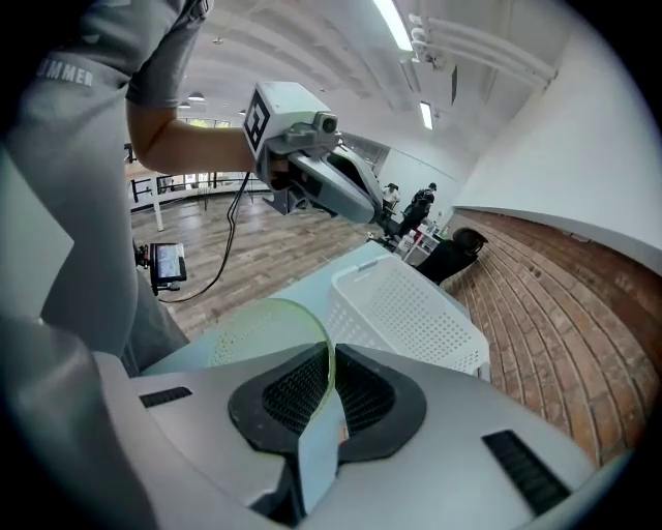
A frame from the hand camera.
- Does the spot at 349,278 lie beyond 50 centimetres of the camera? True or false?
- false
- Which one is closer to the lens, the spot at 296,255 or the spot at 201,271, in this image?
- the spot at 201,271
- Calculate the distance from the spot at 223,189 to the spot at 196,206. (Unit: centimeters) A rough figure will do. Don't use digits.
- sixty-nine centimetres
